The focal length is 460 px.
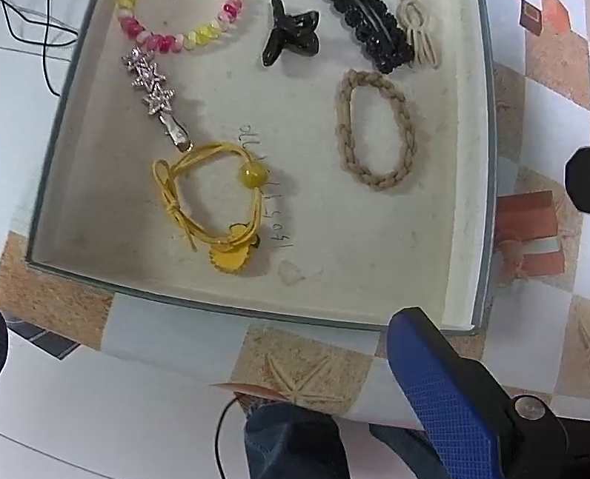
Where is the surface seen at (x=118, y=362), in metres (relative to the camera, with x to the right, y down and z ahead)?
(-0.296, 0.223, 0.737)

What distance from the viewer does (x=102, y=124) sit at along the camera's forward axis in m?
0.209

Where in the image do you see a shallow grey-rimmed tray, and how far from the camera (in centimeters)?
(479, 86), 22.8 centimeters

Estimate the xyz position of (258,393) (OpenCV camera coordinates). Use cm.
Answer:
(-1.6, 8.0, 22.9)

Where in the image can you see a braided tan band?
(376,128)

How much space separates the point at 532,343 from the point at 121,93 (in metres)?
0.278

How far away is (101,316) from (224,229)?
75 millimetres

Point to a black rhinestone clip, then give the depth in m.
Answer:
[356,13], 0.230 m

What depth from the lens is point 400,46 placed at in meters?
0.236

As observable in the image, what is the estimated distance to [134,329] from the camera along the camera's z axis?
212 mm

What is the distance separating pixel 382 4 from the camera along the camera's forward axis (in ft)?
0.772

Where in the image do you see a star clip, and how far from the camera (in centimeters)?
[154,94], 20.9 centimeters

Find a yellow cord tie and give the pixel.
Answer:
(212,202)

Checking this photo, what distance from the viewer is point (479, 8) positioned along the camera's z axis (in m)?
0.226

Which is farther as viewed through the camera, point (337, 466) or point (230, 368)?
point (337, 466)

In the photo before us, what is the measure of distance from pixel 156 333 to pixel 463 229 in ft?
0.542

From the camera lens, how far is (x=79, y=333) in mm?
209

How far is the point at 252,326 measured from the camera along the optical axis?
21.9cm

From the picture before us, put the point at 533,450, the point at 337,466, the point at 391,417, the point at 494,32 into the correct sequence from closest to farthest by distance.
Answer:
1. the point at 533,450
2. the point at 391,417
3. the point at 494,32
4. the point at 337,466

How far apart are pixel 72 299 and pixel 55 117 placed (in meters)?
0.092

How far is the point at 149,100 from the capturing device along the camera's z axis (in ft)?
0.685

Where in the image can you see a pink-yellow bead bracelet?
(180, 1)

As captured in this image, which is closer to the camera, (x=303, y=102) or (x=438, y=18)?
(x=303, y=102)
